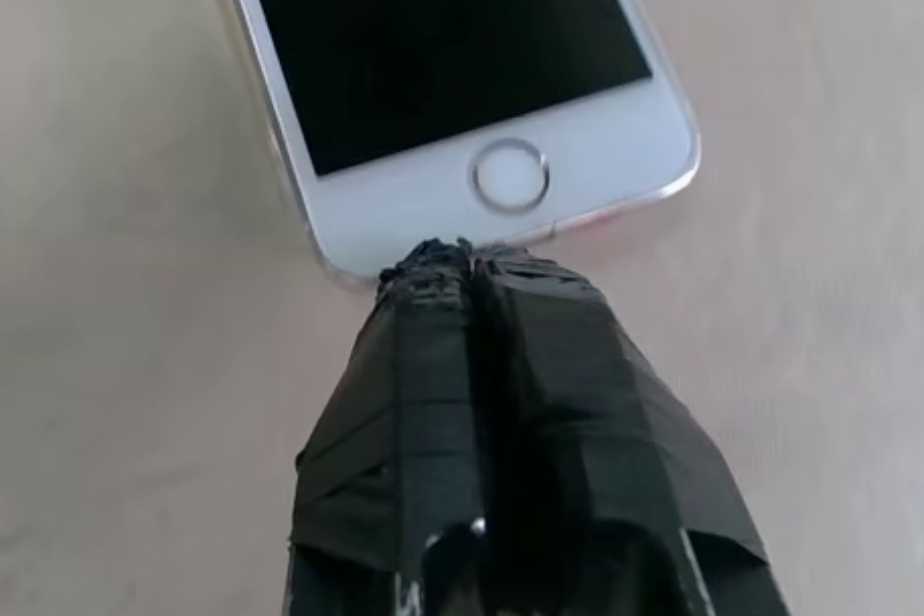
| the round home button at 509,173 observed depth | 118 millimetres |
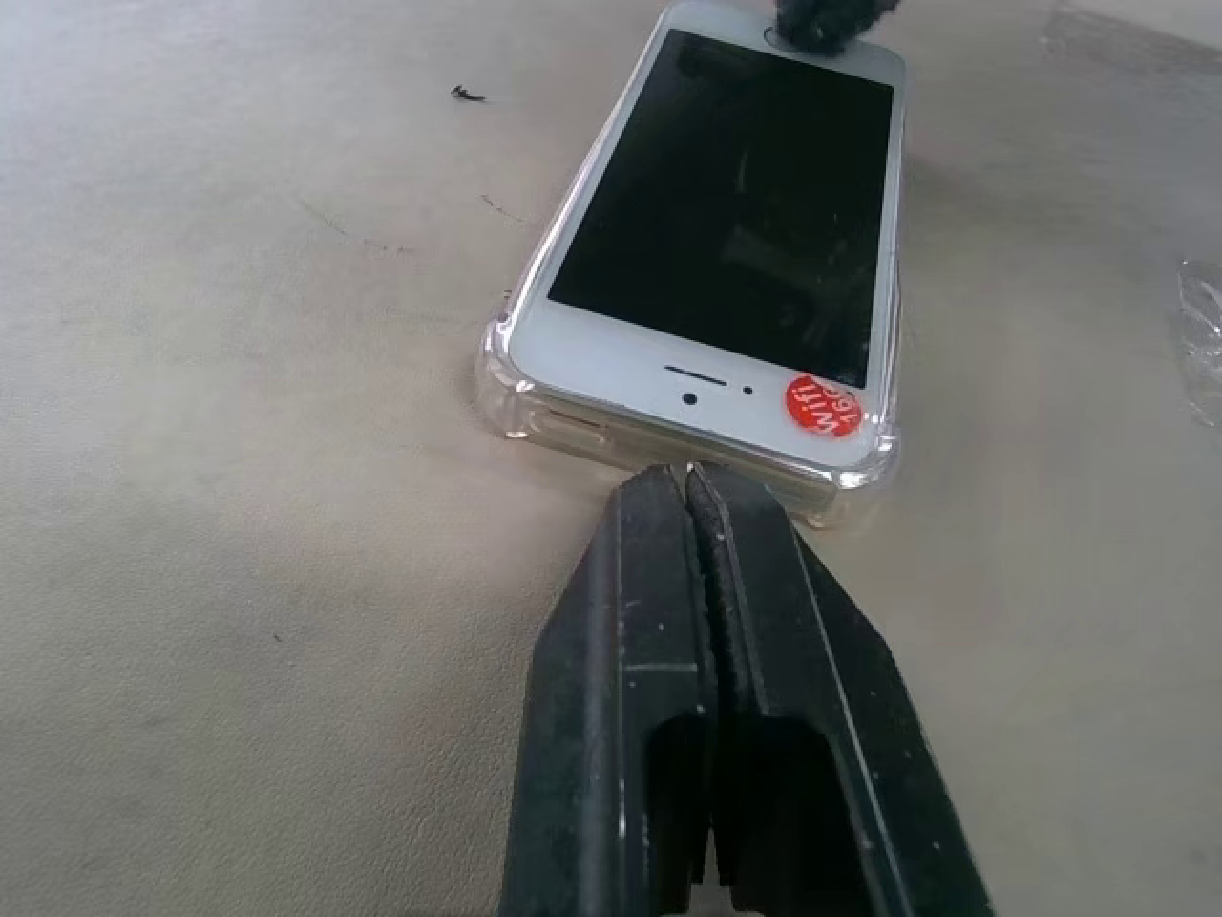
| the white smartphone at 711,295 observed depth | 121 millimetres |
